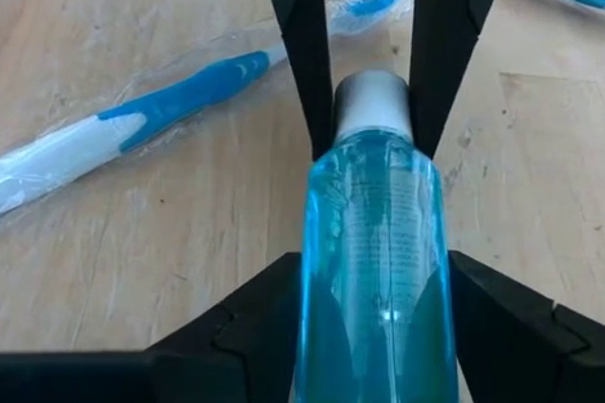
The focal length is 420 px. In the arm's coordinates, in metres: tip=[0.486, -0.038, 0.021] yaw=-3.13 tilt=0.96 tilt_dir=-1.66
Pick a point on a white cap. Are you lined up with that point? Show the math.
White cap: pixel (372, 92)
Spot straight below the gripper: (370, 266)
Gap right in the picture ≈ -0.004 m
Gap up in the picture ≈ 0.039 m
Picture right, in the arm's axes = (cos(yaw), sin(yaw)) = (cos(-3.13), sin(-3.13)) = (-1.000, -0.012)
Picture up, in the arm's axes = (-sin(yaw), cos(yaw)) = (0.012, -1.000)
Move = gap right × picture right + gap up × picture up = -0.004 × (-1.000, -0.012) + 0.039 × (0.012, -1.000) = (0.004, -0.039) m
New position = tip + move = (0.486, -0.038) + (0.004, -0.039) = (0.490, -0.077) m
Length of the move = √(0.004² + (-0.039)²) = 0.039 m
Lined up (within 0.02 m)? 0.039 ≥ 0.02, so no
